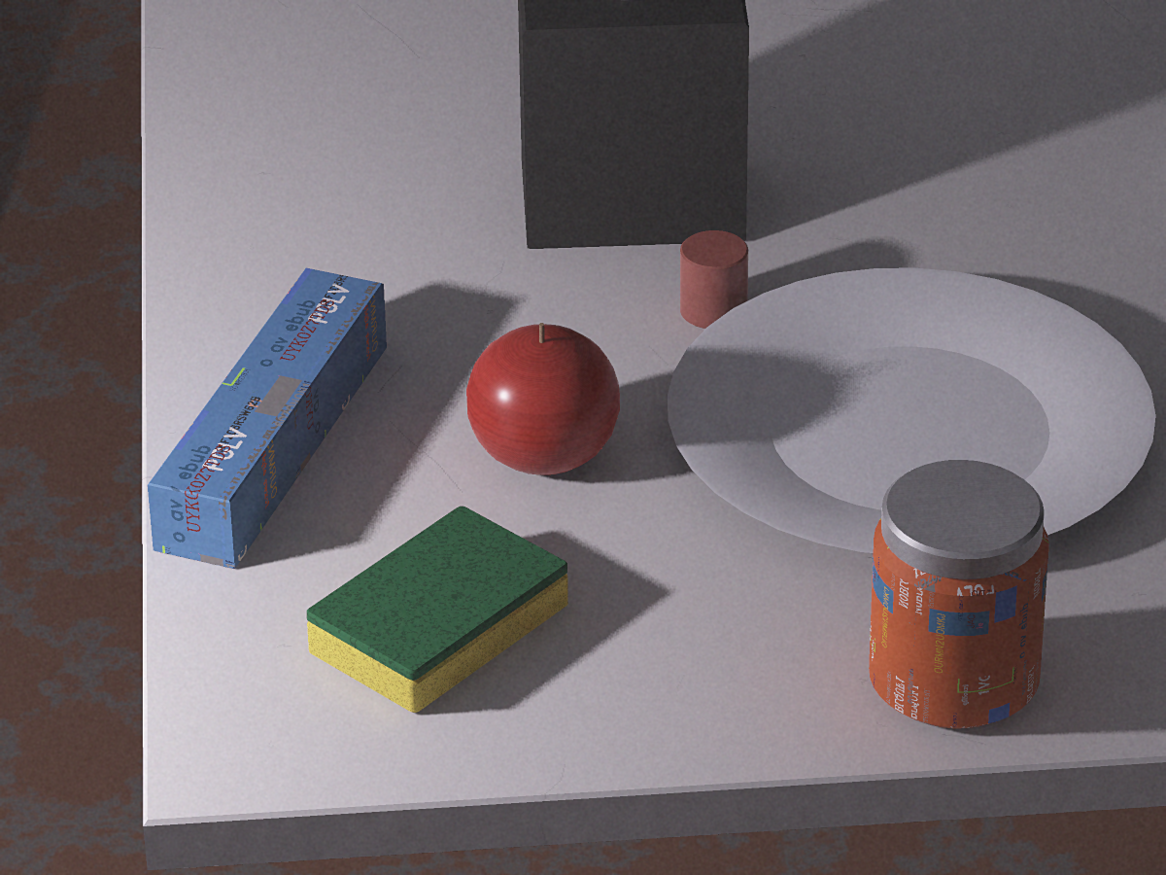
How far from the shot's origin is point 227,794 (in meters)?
1.937

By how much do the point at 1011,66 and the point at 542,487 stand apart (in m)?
0.459

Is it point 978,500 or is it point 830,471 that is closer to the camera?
point 978,500

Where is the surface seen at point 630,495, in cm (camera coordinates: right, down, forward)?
(2.3, 2.8, 210.9)

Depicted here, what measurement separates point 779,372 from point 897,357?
62mm

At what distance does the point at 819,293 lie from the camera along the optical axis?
2.218 m

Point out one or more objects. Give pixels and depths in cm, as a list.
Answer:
- plate (905, 398): 216.4 cm
- sponge (437, 608): 200.0 cm

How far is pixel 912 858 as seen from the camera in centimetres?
301.5

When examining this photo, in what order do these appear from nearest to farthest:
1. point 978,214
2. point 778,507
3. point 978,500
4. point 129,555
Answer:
point 978,500 → point 778,507 → point 978,214 → point 129,555

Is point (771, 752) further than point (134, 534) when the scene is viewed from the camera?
No

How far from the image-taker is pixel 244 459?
206.8 cm

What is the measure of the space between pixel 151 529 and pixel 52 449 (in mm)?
1329

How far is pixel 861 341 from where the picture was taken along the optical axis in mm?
2200

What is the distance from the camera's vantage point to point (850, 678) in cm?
199.7

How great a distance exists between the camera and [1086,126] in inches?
93.25

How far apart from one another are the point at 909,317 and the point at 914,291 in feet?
0.059

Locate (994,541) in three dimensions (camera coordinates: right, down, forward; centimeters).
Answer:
(18.0, 4.5, 191.3)

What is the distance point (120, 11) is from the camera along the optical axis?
12.902 feet
